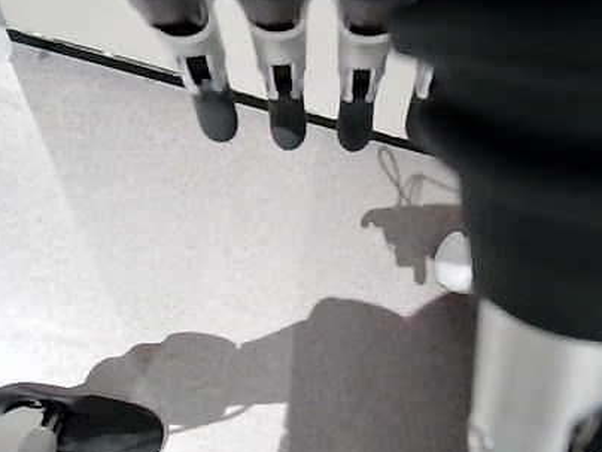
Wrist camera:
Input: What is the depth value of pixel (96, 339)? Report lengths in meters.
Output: 0.535
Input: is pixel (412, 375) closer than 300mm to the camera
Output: No.
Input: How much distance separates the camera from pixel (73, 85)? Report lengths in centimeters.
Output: 65.1
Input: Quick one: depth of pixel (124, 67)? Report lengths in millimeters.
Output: 676
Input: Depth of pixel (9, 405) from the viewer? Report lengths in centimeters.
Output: 47.1
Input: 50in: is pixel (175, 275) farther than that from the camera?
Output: No.
